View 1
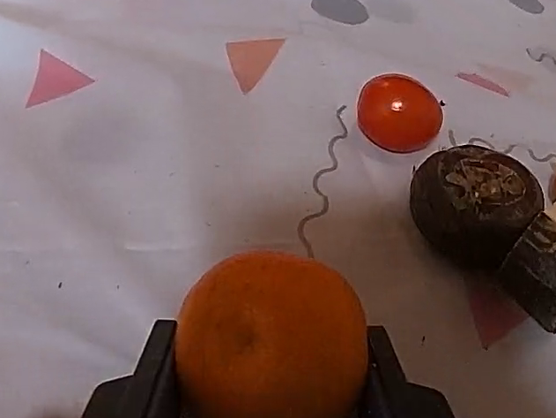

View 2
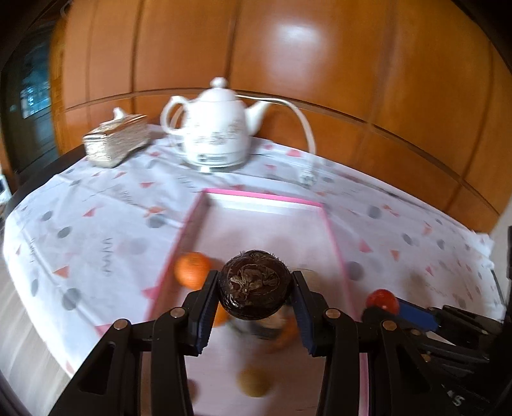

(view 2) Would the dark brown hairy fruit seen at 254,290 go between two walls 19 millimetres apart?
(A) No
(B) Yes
A
